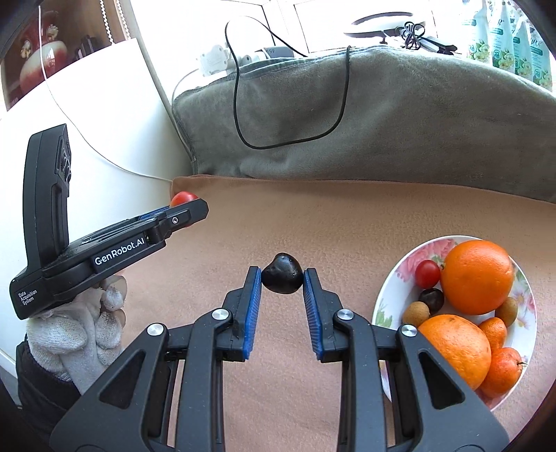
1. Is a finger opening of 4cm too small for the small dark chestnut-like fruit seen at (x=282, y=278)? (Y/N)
N
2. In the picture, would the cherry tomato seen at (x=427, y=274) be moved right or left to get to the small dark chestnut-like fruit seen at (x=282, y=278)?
Left
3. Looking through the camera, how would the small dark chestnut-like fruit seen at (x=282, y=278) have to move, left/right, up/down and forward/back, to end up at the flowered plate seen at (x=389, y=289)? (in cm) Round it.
Right by 9cm; down by 3cm; forward by 4cm
